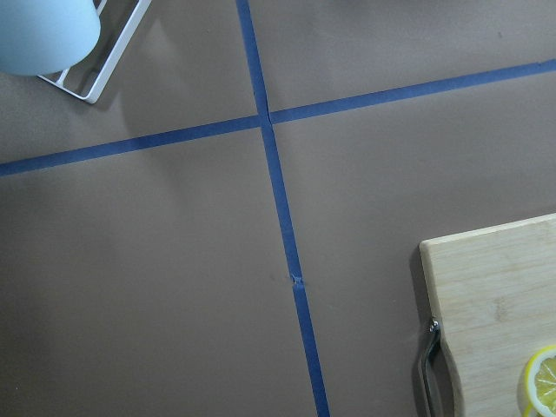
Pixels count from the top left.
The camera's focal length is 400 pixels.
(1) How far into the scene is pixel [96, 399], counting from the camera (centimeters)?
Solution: 32.4 cm
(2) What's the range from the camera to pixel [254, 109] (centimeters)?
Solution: 32.8 cm
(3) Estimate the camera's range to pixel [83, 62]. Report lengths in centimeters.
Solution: 32.3 cm
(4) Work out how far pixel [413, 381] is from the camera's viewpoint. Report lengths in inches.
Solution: 13.1 in
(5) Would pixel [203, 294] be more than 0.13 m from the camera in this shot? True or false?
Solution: true
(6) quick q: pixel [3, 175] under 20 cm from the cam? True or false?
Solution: false
